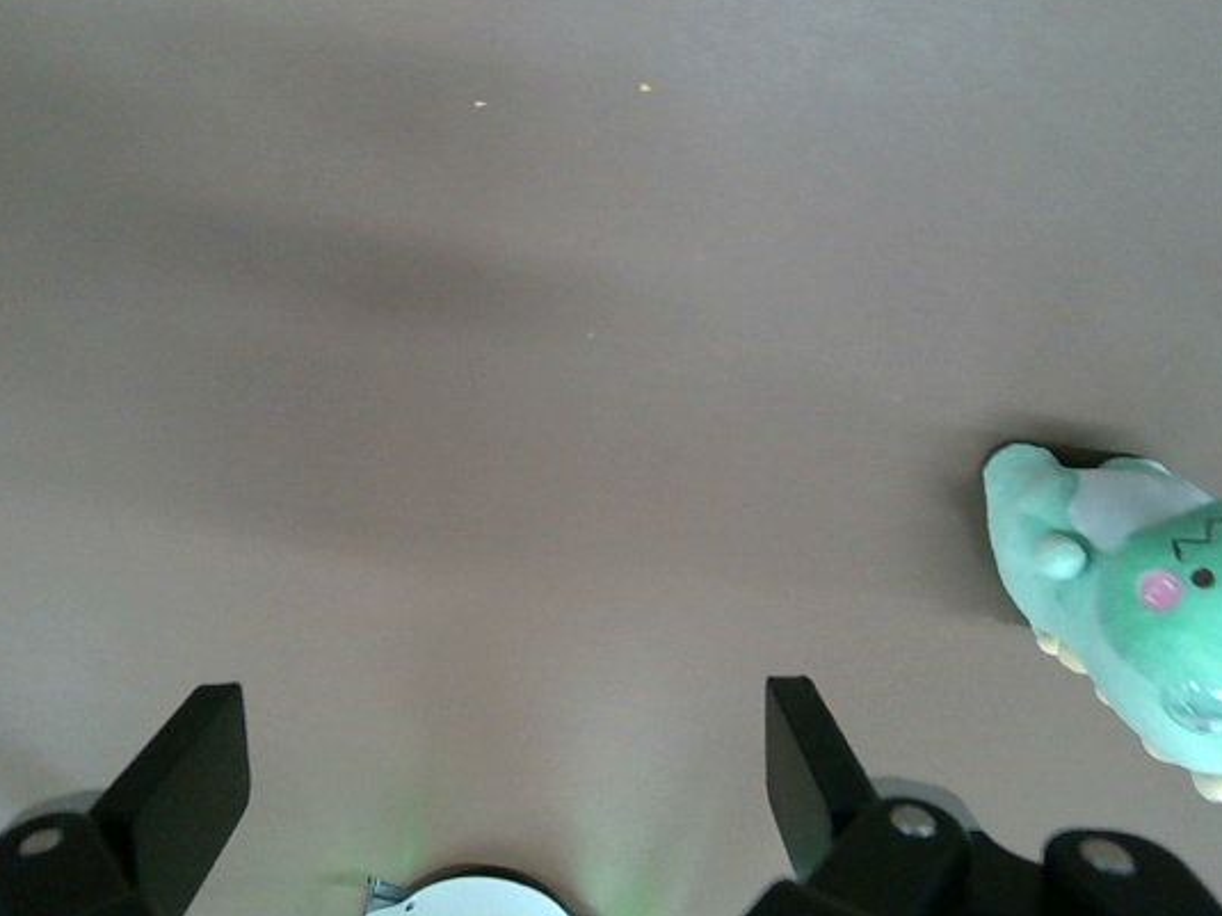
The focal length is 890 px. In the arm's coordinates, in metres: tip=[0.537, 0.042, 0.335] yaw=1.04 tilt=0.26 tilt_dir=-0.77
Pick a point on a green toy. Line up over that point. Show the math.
Green toy: pixel (1145, 581)
Where the gripper would land: (575, 258)
Offset right in the image ~ 0.253 m
Offset up in the image ~ -0.111 m
Image right, in the arm's axes = (cos(yaw), sin(yaw)) = (cos(1.04), sin(1.04)) = (0.506, 0.862)
Image up, in the arm's axes = (-sin(yaw), cos(yaw)) = (-0.862, 0.506)
Move = offset right * image right + offset up * image up = 0.253 * (0.506, 0.862) + (-0.111) * (-0.862, 0.506) = (0.224, 0.162) m
Goal = tip + move = (0.537, 0.042) + (0.224, 0.162) = (0.761, 0.204) m
Distance to move = sqrt(0.224**2 + 0.162**2) = 0.276 m
Lined up before moving (within 0.02 m)? 0.276 >= 0.02, so no
